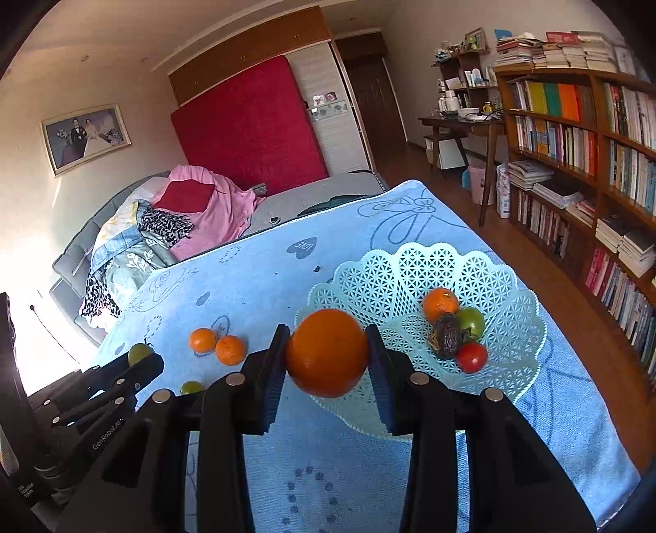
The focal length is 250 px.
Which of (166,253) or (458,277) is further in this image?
(166,253)

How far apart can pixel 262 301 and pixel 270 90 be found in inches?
120.78

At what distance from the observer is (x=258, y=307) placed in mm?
371

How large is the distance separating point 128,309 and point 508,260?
1772mm

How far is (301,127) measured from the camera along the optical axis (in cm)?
269.0

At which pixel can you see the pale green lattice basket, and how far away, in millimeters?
(484, 266), 227 millimeters

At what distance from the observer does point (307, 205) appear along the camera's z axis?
1774mm

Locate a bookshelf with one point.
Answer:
(573,135)

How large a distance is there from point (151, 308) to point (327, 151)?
313.4cm

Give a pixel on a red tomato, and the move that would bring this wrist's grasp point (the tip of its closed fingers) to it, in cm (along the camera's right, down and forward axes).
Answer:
(471,356), offset (12.0, 3.6, 4.6)

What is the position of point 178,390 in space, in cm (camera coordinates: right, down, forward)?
(-20.1, 16.6, 27.5)

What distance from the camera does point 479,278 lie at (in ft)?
0.760

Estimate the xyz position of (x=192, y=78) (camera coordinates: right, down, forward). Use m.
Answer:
(-1.945, -2.795, 2.511)

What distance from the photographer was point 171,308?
445 millimetres

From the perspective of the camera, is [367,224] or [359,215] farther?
[359,215]

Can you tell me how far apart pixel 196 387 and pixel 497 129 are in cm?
189.6

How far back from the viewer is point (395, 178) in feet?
9.780

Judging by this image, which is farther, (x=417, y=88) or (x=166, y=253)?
(x=417, y=88)

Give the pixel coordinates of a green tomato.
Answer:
(192,386)

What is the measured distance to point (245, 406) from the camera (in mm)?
68

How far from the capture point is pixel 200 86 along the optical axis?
2.601 meters

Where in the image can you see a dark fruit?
(447, 335)
